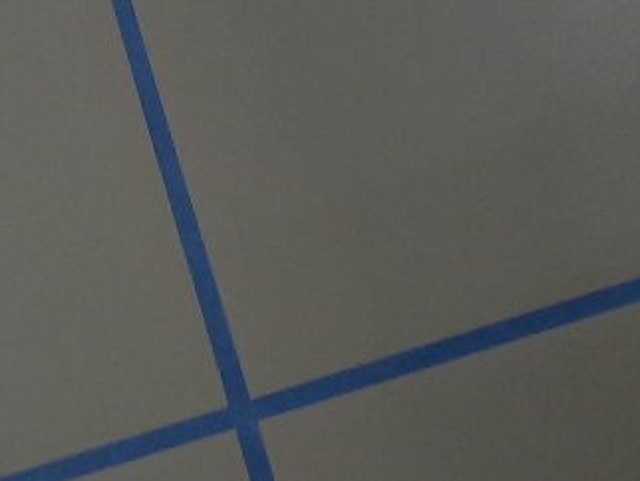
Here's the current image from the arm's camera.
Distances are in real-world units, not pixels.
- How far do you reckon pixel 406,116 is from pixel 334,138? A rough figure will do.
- Approximately 4 cm
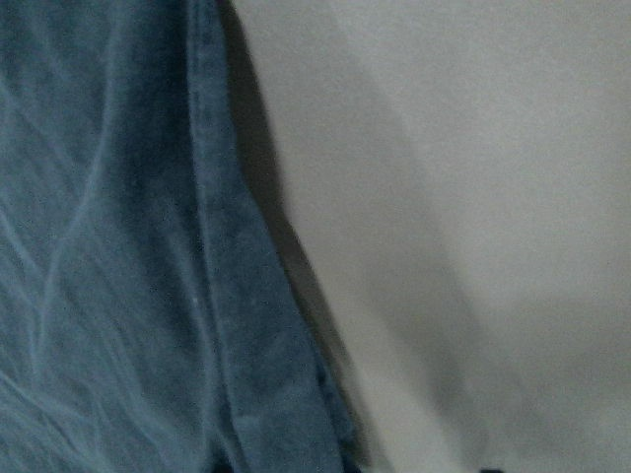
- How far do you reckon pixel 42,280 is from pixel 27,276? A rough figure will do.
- Approximately 1 cm
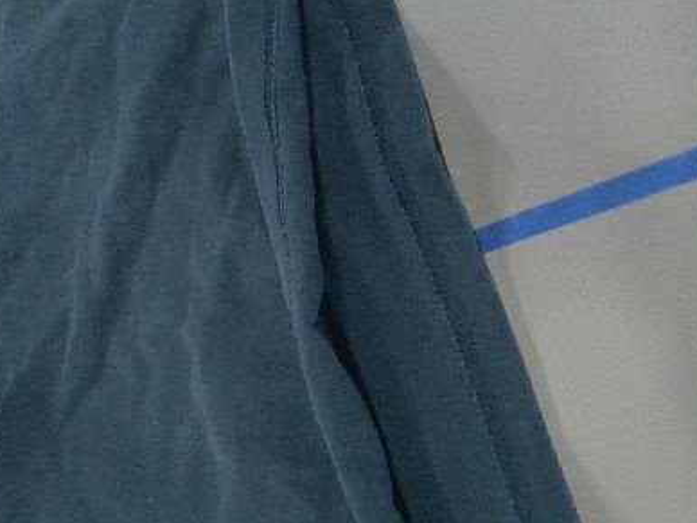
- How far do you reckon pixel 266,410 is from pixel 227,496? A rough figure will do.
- Approximately 5 cm
